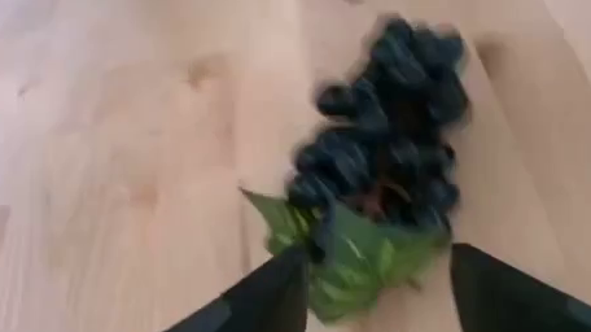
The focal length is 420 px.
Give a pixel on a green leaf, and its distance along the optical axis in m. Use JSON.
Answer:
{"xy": [355, 261], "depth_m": 0.134}

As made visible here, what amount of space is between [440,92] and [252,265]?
0.116 metres

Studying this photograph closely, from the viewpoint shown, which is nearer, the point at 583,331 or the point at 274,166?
the point at 583,331

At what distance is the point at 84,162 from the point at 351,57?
17.2 cm

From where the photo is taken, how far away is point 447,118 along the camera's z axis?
175mm

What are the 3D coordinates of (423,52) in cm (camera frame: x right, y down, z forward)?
(5.5, -4.9, 18.0)

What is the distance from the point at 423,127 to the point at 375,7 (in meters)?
0.121

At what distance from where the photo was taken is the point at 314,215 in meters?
0.149

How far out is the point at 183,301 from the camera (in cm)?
20.1

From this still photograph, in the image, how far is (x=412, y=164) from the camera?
0.162 metres

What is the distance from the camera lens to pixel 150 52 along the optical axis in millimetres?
301

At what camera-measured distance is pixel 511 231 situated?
17.1 cm

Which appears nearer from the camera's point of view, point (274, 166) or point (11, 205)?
point (274, 166)

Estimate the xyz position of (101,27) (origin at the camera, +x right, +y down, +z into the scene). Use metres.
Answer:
(-0.142, -0.101, 0.331)

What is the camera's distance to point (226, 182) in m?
0.228

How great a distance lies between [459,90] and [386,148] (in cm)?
4.6

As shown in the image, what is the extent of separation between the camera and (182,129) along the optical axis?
25.7 cm

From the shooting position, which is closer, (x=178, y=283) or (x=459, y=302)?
(x=459, y=302)
